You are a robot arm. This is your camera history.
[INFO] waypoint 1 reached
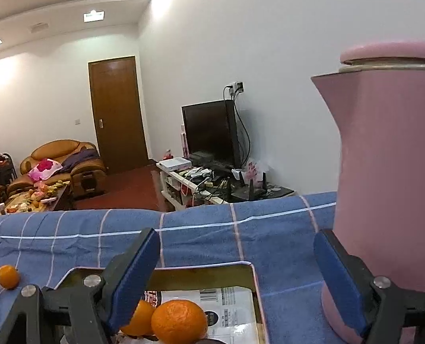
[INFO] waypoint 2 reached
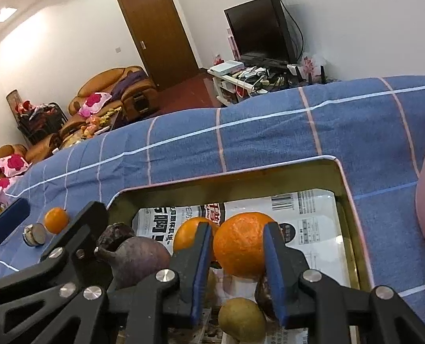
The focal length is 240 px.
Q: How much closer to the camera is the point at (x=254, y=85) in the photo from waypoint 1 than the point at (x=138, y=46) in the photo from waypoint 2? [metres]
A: 2.30 m
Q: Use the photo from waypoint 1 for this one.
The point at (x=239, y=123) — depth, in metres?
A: 1.64 m
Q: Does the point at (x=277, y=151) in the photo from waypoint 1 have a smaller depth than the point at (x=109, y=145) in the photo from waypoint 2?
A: no
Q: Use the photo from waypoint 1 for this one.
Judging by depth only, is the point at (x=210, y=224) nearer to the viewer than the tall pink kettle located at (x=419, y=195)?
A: no
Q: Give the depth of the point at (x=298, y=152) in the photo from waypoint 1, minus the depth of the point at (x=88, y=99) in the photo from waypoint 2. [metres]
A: -1.99 m
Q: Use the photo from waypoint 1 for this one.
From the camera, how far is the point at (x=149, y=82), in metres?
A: 3.69 m
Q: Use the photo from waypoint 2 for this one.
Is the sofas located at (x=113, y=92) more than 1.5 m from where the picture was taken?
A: yes
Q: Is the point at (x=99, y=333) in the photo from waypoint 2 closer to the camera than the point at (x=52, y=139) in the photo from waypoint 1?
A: yes
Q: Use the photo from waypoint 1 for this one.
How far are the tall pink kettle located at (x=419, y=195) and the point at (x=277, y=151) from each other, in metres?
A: 1.35 m
